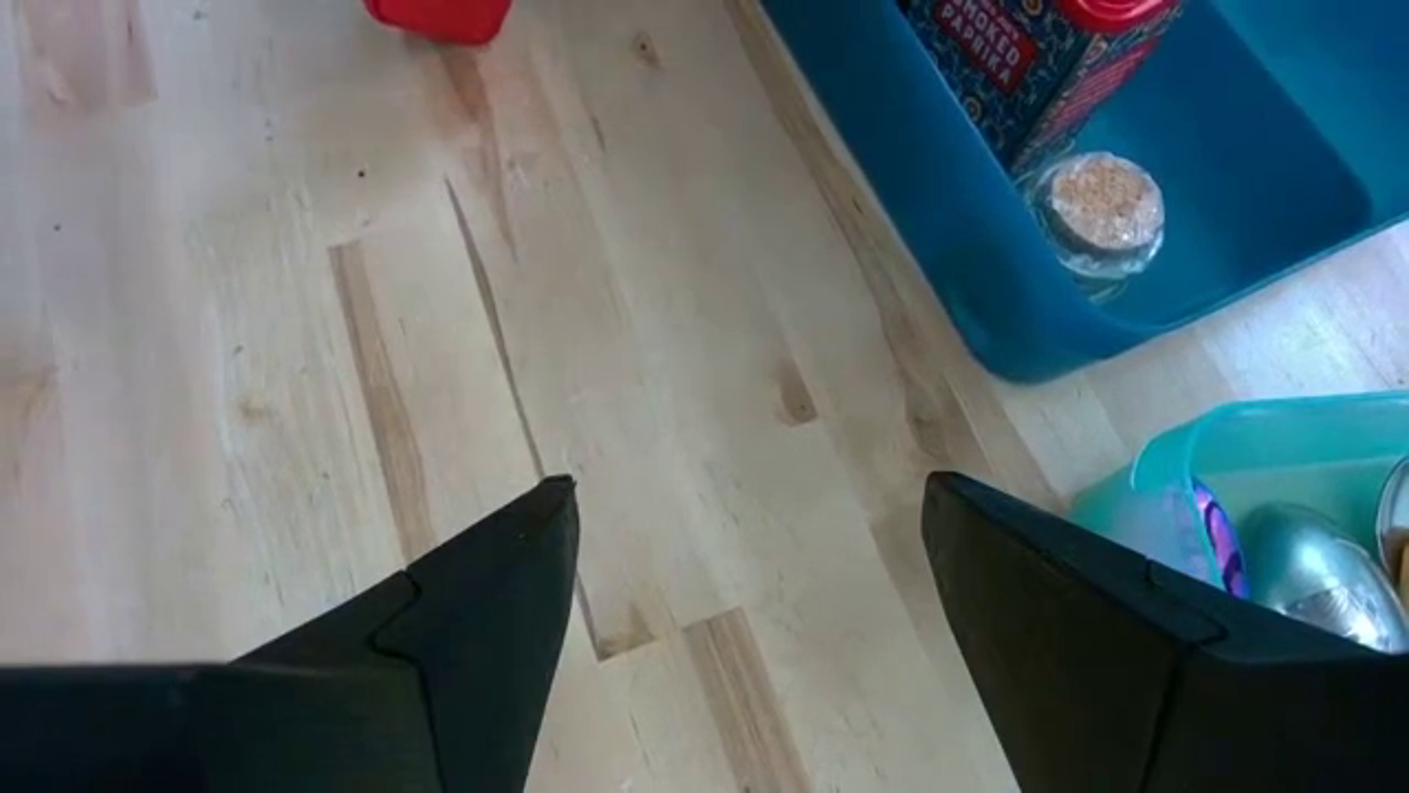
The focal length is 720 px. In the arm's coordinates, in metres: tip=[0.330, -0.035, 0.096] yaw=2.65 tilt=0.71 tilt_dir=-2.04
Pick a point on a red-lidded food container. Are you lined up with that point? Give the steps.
Red-lidded food container: at (1035, 56)
Going straight down, the gripper lands at: (742, 582)
Offset right in the picture ≈ 0.082 m
Offset up in the picture ≈ 0.138 m
Picture right, in the arm's axes = (cos(yaw), sin(yaw)) = (cos(2.65), sin(2.65)) = (-0.882, 0.472)
Picture up, in the arm's axes = (-sin(yaw), cos(yaw)) = (-0.472, -0.882)
Move = offset right × picture right + offset up × picture up = 0.082 × (-0.882, 0.472) + 0.138 × (-0.472, -0.882) = (-0.137, -0.083) m
Target = tip + move = (0.330, -0.035) + (-0.137, -0.083) = (0.193, -0.118) m
Distance to move = √((-0.137)² + (-0.083)²) = 0.160 m
Lined up (within 0.02 m)? 0.160 ≥ 0.02, so no
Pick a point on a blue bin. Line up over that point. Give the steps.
Blue bin: at (1260, 113)
Going straight down, the gripper lands at: (742, 582)
Offset right in the picture ≈ 0.198 m
Offset up in the picture ≈ 0.172 m
Picture right, in the arm's axes = (cos(yaw), sin(yaw)) = (cos(2.65), sin(2.65)) = (-0.882, 0.472)
Picture up, in the arm's axes = (-sin(yaw), cos(yaw)) = (-0.472, -0.882)
Move = offset right × picture right + offset up × picture up = 0.198 × (-0.882, 0.472) + 0.172 × (-0.472, -0.882) = (-0.256, -0.058) m
Target = tip + move = (0.330, -0.035) + (-0.256, -0.058) = (0.074, -0.093) m
Distance to move = √((-0.256)² + (-0.058)²) = 0.262 m
Lined up to begin with (within 0.02 m)? 0.262 ≥ 0.02, so no
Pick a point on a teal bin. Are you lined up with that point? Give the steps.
Teal bin: at (1308, 452)
Going straight down, the gripper lands at: (742, 582)
Offset right in the picture ≈ 0.171 m
Offset up in the picture ≈ 0.037 m
Picture right, in the arm's axes = (cos(yaw), sin(yaw)) = (cos(2.65), sin(2.65)) = (-0.882, 0.472)
Picture up, in the arm's axes = (-sin(yaw), cos(yaw)) = (-0.472, -0.882)
Move = offset right × picture right + offset up × picture up = 0.171 × (-0.882, 0.472) + 0.037 × (-0.472, -0.882) = (-0.168, 0.048) m
Target = tip + move = (0.330, -0.035) + (-0.168, 0.048) = (0.162, 0.013) m
Distance to move = √((-0.168)² + 0.048²) = 0.175 m
Lined up (within 0.02 m)? 0.175 ≥ 0.02, so no
